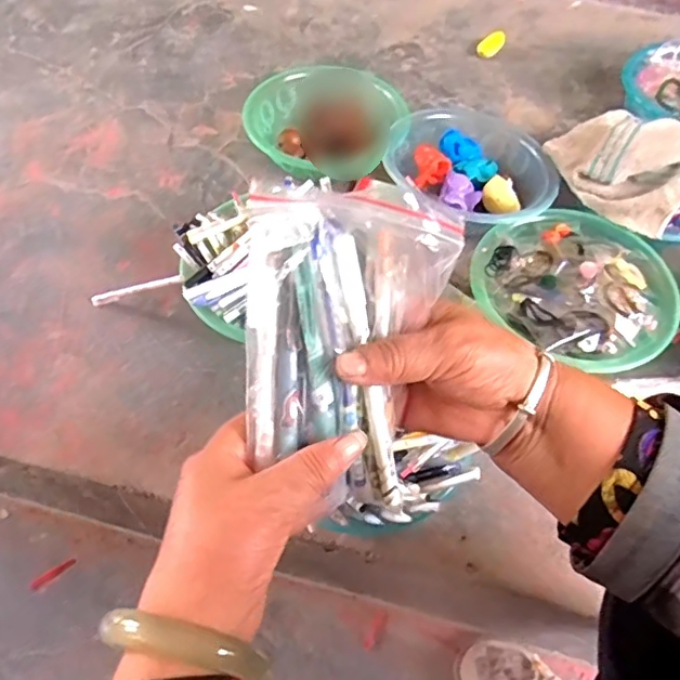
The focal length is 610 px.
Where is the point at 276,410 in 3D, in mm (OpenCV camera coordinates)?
(-31, 35, 300)

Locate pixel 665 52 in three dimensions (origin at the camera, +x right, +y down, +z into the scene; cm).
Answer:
(55.2, -48.7, 103.8)

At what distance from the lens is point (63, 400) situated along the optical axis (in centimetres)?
68.8

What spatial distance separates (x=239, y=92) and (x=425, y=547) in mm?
774

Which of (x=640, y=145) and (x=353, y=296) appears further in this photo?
(x=640, y=145)

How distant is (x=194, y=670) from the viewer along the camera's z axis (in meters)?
0.233

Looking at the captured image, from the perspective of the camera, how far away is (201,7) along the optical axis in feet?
3.984

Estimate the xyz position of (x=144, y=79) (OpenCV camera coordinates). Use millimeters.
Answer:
(-339, -451, 1061)

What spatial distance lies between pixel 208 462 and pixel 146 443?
41.3 cm

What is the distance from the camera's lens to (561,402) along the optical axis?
31.0 cm

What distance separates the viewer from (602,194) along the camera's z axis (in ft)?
2.595

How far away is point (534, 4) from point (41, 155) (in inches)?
39.38

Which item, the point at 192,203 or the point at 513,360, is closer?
the point at 513,360

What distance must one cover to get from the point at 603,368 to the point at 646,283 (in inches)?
5.70

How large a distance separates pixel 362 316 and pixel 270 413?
66 mm

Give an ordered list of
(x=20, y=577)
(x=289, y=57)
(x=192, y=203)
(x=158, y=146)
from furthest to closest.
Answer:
(x=289, y=57) > (x=158, y=146) > (x=192, y=203) > (x=20, y=577)

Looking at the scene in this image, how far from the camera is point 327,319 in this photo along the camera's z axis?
0.294 metres

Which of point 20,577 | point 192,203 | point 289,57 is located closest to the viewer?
point 20,577

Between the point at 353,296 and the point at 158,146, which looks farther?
the point at 158,146

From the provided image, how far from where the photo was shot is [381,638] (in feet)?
2.452

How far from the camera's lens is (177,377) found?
28.54 inches

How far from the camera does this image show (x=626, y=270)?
74.2 cm

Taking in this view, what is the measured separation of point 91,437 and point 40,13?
93.9cm
